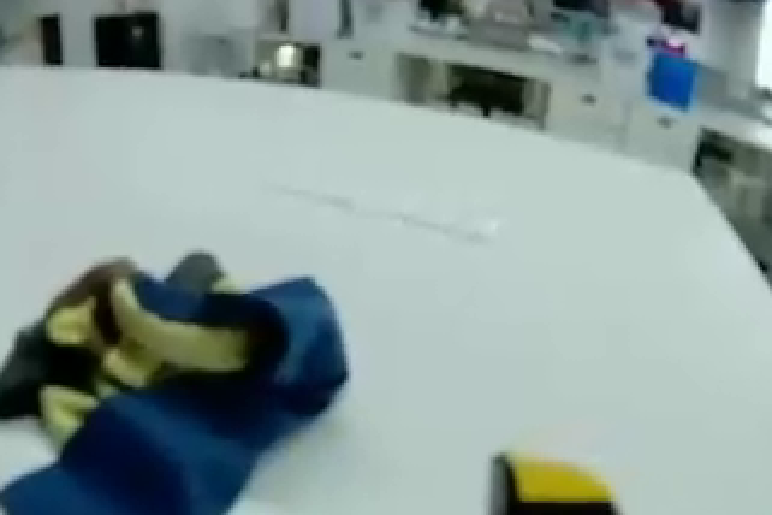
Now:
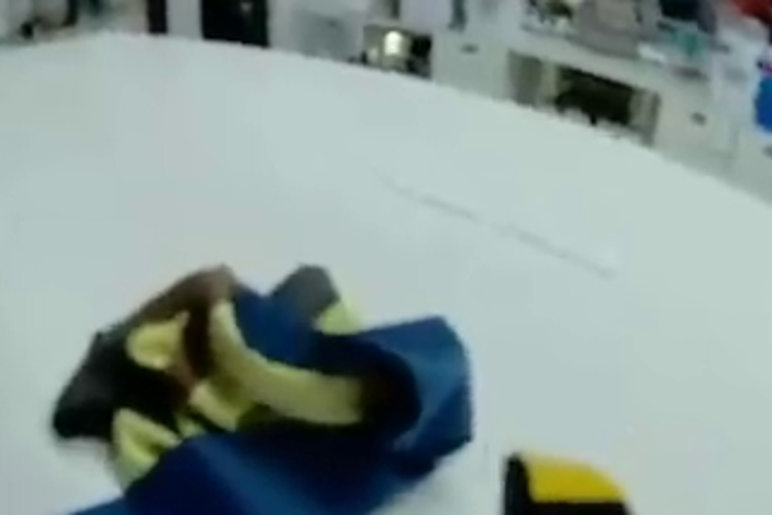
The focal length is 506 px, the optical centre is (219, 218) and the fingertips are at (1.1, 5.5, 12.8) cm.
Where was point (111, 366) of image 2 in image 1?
[36, 353]
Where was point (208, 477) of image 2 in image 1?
[127, 431]
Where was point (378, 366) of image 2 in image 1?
[257, 317]
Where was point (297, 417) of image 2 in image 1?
[195, 368]
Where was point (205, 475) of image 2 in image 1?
[125, 430]
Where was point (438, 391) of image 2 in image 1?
[306, 330]
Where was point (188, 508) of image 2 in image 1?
[115, 460]
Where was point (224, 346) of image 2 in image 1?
[127, 316]
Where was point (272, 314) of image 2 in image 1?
[168, 290]
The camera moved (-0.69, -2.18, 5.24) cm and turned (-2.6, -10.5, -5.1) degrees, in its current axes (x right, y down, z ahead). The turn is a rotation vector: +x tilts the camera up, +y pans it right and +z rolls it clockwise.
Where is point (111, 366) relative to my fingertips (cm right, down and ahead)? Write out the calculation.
Same point in image 1: (36, 353)
Lens distortion: large, but it has little effect on this depth
Corrected for the turn = (36, 353) rotated by (2.6, 10.5, 5.1) degrees = (127, 311)
Disparity in y = 311 - 366 = -55 px
Pixels from centre = 311 - 218 = 93 px
Depth = (focal length · move down - pixels from centre · move ahead) / disparity = (506 · (-2.18) - 93 · 5.24) / (-55) = (-1103.08 - 487.32) / (-55) = -1590.4 / (-55) = 28.9 cm
Right of the camera ≈ -6.4 cm
Down from the camera ≈ 8.9 cm
From the fingertips = (right, down, depth) - fingertips = (-6.4, 8.9, 28.9) - (1.1, 5.5, 12.8) = (-7.5, 3.4, 16.1) cm
Between the fingers? no
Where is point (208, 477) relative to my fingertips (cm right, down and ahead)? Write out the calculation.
Same point in image 1: (127, 431)
Lens distortion: too large to triangulate
Estimated depth ≈ 21.7 cm
Right of the camera ≈ -0.5 cm
Down from the camera ≈ 12.2 cm
From the fingertips = (right, down, depth) - fingertips = (-0.5, 12.2, 21.7) - (1.1, 5.5, 12.8) = (-1.6, 6.7, 8.9) cm
Between the fingers? no
